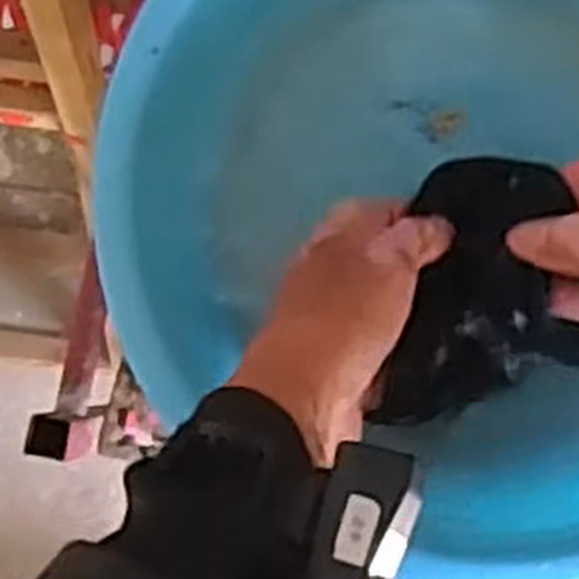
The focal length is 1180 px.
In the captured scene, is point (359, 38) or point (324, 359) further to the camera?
point (359, 38)

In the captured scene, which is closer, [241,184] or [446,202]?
[446,202]

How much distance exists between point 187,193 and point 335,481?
0.714 ft

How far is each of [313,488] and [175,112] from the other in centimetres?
21.4

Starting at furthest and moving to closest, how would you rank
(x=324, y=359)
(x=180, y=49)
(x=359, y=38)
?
(x=359, y=38) → (x=180, y=49) → (x=324, y=359)

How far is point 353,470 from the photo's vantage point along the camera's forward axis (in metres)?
0.437

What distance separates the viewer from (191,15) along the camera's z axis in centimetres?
55.2

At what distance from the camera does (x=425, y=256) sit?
52.7 cm

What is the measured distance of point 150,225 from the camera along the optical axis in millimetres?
555

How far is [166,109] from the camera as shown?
0.559 meters

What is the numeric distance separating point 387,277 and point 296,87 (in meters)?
0.185

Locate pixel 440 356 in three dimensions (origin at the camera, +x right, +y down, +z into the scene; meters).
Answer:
(0.076, 0.034, 0.593)

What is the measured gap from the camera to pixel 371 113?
2.125 ft

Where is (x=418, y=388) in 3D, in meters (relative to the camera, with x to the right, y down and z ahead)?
(0.066, 0.051, 0.601)

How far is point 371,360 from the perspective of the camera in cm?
48.2

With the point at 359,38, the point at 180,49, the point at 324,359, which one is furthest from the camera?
the point at 359,38

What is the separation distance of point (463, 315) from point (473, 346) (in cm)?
1.7

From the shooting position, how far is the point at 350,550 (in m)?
0.422

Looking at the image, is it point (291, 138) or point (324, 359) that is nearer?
point (324, 359)

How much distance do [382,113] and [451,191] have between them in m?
0.109

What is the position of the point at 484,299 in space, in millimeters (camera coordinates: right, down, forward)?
(94, 5, 567)

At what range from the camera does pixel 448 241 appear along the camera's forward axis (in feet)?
1.769

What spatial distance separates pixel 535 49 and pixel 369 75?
3.61 inches
